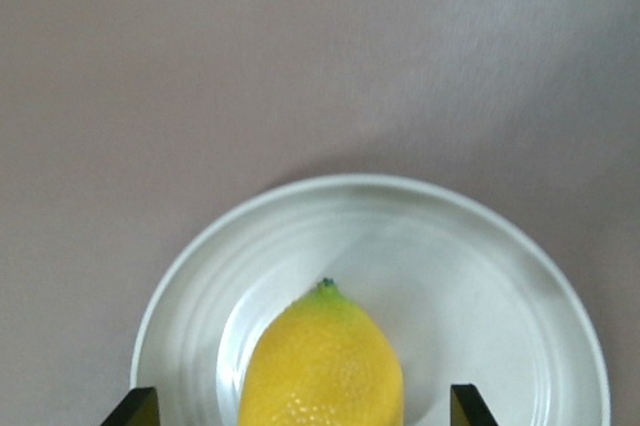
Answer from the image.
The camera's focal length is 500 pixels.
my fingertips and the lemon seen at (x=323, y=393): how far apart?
About 1.3cm from the lemon seen at (x=323, y=393).

